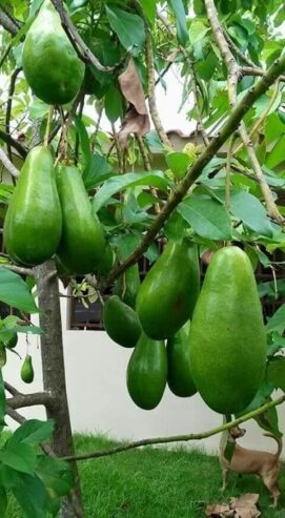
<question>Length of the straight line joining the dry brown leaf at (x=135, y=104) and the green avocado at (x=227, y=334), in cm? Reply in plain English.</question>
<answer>The Euclidean distance from the dry brown leaf at (x=135, y=104) to the green avocado at (x=227, y=334) measures 50.1cm.</answer>
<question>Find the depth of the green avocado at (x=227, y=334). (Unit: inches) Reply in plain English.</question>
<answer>The estimated depth of the green avocado at (x=227, y=334) from the camera is 48.3in.</answer>
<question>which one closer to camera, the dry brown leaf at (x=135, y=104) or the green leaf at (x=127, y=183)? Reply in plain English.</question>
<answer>In the depth comparison of the dry brown leaf at (x=135, y=104) and the green leaf at (x=127, y=183), the closer one is the green leaf.</answer>
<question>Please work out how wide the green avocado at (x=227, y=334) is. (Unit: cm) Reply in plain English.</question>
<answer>To fit around the green avocado at (x=227, y=334), the fingers should spread 9.2cm.</answer>
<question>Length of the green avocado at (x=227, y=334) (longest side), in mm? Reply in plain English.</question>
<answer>At its longest, the green avocado at (x=227, y=334) measures roughly 202mm.</answer>
